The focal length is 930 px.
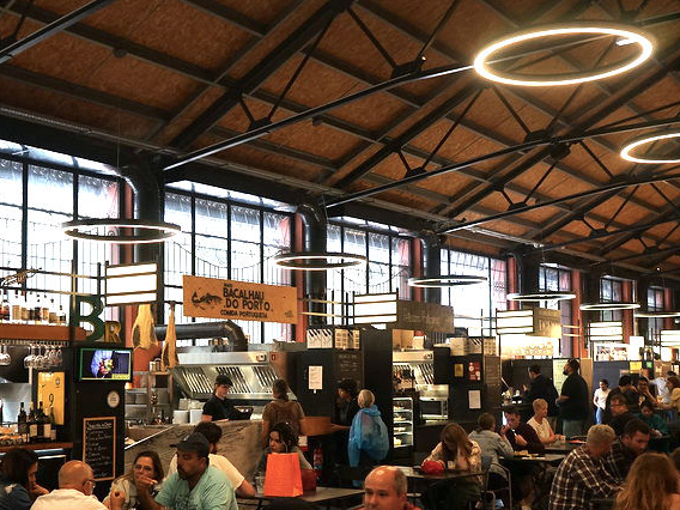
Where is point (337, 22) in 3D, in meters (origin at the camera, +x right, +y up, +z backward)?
(-0.05, 3.17, -12.99)

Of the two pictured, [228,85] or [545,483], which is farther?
[228,85]

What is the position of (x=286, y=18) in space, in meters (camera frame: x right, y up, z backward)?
(-0.70, 3.06, -12.32)

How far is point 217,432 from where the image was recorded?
6643 millimetres

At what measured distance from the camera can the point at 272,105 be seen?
14.2 m

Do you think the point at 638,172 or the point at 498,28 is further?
the point at 638,172

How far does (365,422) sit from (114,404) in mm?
2690

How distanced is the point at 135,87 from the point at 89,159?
1.72 meters

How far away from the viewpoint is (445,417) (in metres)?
15.1

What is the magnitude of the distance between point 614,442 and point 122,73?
8.02 metres

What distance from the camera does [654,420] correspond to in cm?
1182

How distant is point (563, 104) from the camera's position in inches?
693

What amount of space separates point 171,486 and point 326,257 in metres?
7.68

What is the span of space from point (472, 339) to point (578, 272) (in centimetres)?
1346

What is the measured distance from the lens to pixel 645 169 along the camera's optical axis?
2252cm

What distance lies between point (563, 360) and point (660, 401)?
6.95m

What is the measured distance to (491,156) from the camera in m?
15.9

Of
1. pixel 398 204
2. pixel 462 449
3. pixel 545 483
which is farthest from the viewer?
pixel 398 204

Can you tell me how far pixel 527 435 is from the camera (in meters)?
10.7

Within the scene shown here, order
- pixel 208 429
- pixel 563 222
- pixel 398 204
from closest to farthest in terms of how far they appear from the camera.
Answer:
pixel 208 429
pixel 398 204
pixel 563 222

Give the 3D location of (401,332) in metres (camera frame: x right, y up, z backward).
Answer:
(0.99, -1.25, -15.09)

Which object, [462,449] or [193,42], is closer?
[462,449]

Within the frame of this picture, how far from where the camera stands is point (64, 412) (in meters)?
8.70
